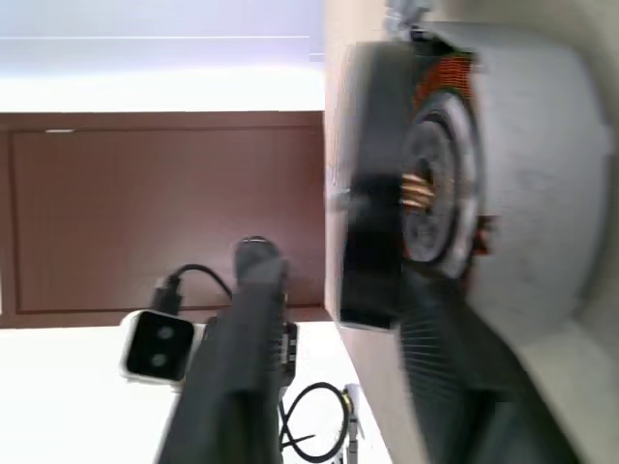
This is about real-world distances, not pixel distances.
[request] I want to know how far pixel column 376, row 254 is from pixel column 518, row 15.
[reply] The 3D distance between pixel column 376, row 254 and pixel column 518, row 15 comes to 8.4 centimetres.
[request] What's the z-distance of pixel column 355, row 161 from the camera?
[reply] The distance between the camera and pixel column 355, row 161 comes out to 8.9 centimetres.
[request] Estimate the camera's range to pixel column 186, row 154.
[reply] The depth at pixel column 186, row 154 is 93.3 centimetres.
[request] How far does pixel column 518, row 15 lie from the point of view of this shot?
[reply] Pixel column 518, row 15 sits 10.8 centimetres from the camera.
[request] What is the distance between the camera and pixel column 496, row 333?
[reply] The z-distance from the camera to pixel column 496, row 333 is 7.0 centimetres.
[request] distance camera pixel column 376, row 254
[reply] Along the camera's viewing axis, pixel column 376, row 254 is 8.7 centimetres out.
